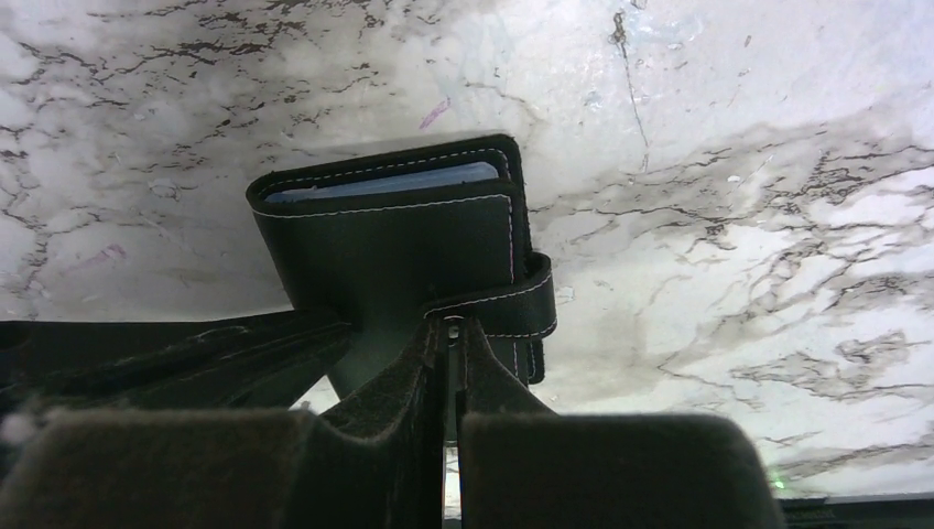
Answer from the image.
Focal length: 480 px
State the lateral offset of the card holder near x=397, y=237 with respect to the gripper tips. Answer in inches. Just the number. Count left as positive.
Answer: 0.6
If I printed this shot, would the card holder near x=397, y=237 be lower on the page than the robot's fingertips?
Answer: no
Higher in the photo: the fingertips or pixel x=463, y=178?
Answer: pixel x=463, y=178
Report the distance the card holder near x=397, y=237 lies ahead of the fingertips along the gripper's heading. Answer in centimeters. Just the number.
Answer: 1.1
